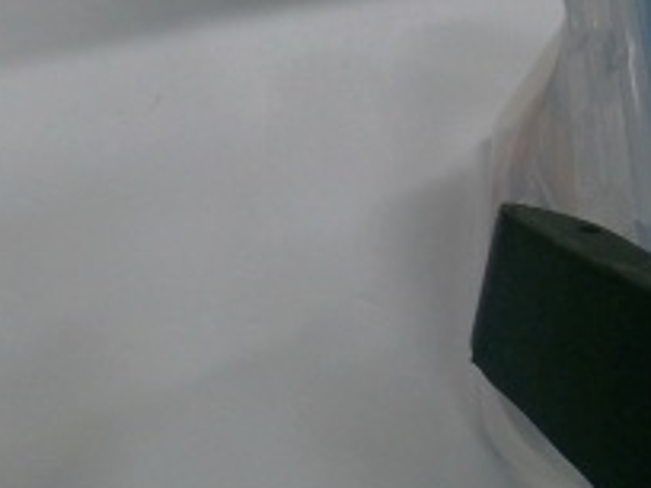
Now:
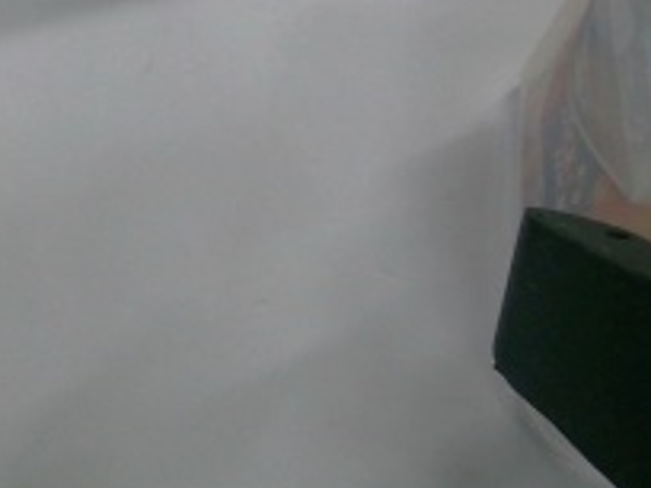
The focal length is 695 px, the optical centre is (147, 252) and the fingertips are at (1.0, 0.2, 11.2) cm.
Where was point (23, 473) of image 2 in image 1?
[29, 480]
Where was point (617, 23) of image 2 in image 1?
[574, 93]
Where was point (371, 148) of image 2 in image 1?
[357, 186]
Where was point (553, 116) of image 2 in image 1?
[519, 167]
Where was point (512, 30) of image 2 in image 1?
[487, 85]
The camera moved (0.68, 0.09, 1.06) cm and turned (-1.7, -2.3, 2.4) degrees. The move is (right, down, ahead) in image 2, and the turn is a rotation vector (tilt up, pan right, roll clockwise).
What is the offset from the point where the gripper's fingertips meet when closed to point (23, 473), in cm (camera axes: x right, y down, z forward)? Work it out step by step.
In image 1: (29, 480)
Lens distortion: small
With the camera's turn undone = (29, 480) rotated by (1.7, 2.3, -2.4) degrees = (68, 460)
Shift in x = 68 − 23 = 45 px
Pixels from centre = 68 − 147 = -79 px
Depth = (focal length × move right − pixels from centre × move ahead) / shift = (695 × 0.68 − (-79) × 1.06) / 45 = (472.6 − (-83.74)) / 45 = 556.34 / 45 = 12.4 cm
Right of the camera = (x − centre x) × depth / focal length = (23 − 147) × 12.4 / 695 = -2.2 cm
Down from the camera = (y − centre y) × depth / focal length = (473 − 252) × 12.4 / 695 = 3.9 cm
From the fingertips = (right, down, depth) − fingertips = (-2.2, 3.9, 12.4) − (1.0, 0.2, 11.2) = (-3.2, 3.7, 1.2) cm
Between the fingers? no
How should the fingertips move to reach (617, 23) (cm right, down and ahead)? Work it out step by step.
In image 1: (574, 93)
Lens distortion: small
With the camera's turn undone = (574, 93) rotated by (1.7, 2.3, -2.4) degrees = (609, 48)
Shift in y = 48 − 23 = 25 px
Pixels from centre = 48 − 252 = -204 px
Depth = (focal length × move down − pixels from centre × move ahead) / shift = (695 × 0.09 − (-204) × 1.06) / 25 = (62.55 − (-216.24)) / 25 = 278.79 / 25 = 11.2 cm
Right of the camera = (x − centre x) × depth / focal length = (617 − 147) × 11.2 / 695 = 7.6 cm
Down from the camera = (y − centre y) × depth / focal length = (23 − 252) × 11.2 / 695 = -3.7 cm
From the fingertips = (right, down, depth) − fingertips = (7.6, -3.7, 11.2) − (1.0, 0.2, 11.2) = (6.6, -3.9, 0.0) cm
Between the fingers? no
